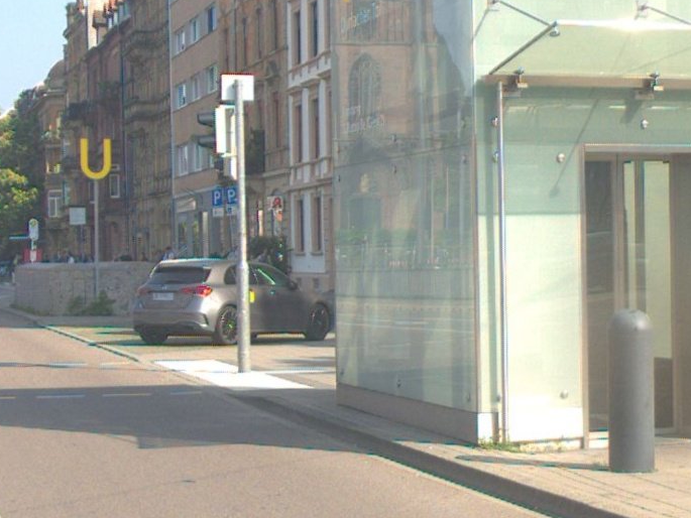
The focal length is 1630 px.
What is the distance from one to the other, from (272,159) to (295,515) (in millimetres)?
56906

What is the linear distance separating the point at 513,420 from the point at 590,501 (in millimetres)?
2061

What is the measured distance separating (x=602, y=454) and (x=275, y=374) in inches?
414

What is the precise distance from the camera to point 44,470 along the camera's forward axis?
490 inches

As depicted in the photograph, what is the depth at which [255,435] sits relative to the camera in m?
14.5

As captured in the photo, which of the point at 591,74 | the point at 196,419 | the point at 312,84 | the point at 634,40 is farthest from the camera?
the point at 312,84

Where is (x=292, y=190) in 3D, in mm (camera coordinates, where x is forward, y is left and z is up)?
(63653, 2074, 2530)

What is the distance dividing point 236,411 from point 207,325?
1138cm

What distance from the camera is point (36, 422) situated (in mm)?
15841

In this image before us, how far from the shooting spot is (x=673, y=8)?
12.2 metres

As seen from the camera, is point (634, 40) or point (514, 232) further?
point (514, 232)

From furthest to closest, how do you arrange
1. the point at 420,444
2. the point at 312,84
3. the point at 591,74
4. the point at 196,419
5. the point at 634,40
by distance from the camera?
the point at 312,84 > the point at 196,419 > the point at 420,444 > the point at 591,74 > the point at 634,40

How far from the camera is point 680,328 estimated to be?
1275 centimetres

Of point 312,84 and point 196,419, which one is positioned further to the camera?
point 312,84

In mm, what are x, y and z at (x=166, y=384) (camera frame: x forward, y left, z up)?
(20547, 2226, -1495)

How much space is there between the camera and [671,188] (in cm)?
1282

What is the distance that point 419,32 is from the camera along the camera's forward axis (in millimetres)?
12926

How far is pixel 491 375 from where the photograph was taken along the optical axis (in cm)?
1175

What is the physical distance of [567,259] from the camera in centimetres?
1203

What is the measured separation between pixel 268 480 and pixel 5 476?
1935 mm

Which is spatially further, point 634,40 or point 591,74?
point 591,74

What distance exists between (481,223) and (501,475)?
1747 millimetres

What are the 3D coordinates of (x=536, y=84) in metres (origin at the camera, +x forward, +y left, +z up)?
(11.71, -1.38, 1.20)
